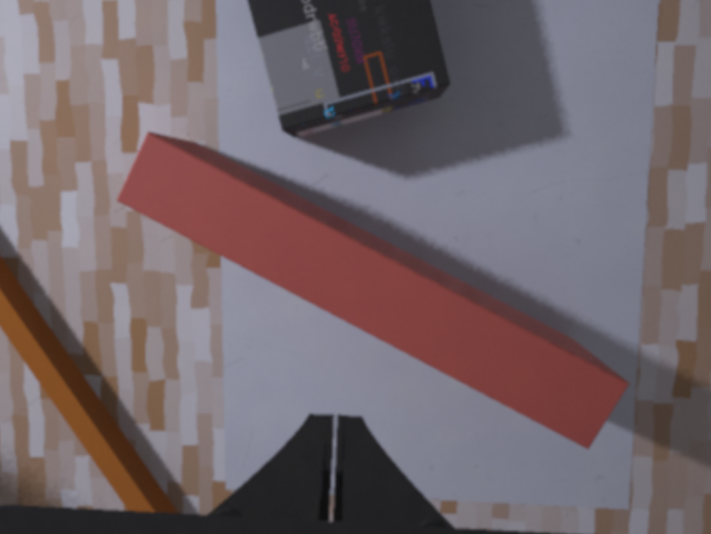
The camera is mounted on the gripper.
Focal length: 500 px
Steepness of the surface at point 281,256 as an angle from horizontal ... 0°
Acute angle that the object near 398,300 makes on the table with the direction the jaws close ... 25°
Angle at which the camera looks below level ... 80°
